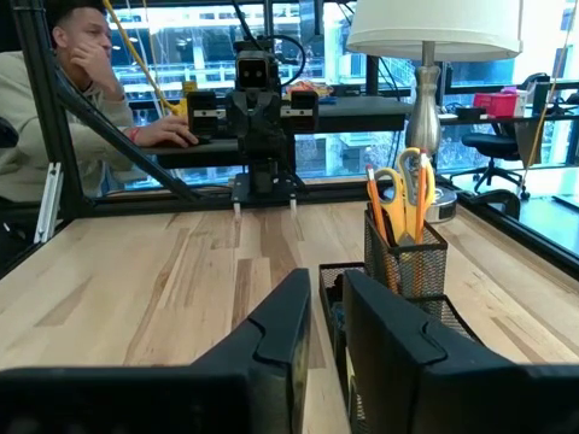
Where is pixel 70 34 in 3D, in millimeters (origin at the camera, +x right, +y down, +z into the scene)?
(-473, -395, 843)

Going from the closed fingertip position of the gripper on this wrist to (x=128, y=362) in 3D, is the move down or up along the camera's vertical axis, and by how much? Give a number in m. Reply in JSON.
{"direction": "down", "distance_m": 0.113}

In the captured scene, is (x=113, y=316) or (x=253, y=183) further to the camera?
(x=253, y=183)

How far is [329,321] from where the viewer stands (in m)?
0.390

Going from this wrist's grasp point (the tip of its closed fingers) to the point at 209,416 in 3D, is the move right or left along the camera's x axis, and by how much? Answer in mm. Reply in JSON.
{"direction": "left", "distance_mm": 19}

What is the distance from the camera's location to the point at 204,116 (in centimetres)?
58.3

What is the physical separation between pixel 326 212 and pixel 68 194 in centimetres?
46.8

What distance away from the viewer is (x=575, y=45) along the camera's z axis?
345.4 cm

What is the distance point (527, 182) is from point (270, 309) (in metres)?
4.115

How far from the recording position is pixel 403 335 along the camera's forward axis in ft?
0.220

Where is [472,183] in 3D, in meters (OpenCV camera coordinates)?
(1.661, -0.301, 3.528)

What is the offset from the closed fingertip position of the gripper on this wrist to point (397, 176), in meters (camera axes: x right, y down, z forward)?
(0.102, -0.061, 0.301)

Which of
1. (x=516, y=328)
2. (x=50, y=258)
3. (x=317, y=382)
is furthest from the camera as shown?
(x=50, y=258)

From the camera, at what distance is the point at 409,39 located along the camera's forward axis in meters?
0.521

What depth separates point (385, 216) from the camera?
408mm

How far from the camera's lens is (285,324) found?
0.235ft

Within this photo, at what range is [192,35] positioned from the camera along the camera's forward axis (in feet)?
10.877

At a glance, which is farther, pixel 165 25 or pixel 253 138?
pixel 165 25

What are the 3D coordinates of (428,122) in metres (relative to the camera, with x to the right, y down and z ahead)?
(0.225, -0.153, 0.628)

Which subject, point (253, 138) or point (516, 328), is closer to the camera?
point (516, 328)

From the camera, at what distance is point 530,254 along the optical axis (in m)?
0.521

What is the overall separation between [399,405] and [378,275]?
336 millimetres

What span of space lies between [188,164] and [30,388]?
1.015 metres

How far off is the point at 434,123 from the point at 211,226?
0.407 m

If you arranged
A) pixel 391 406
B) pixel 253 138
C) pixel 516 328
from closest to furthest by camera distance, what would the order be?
pixel 391 406 → pixel 516 328 → pixel 253 138

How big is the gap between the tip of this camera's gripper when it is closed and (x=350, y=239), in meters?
0.494

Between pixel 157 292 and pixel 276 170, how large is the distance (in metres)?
0.380
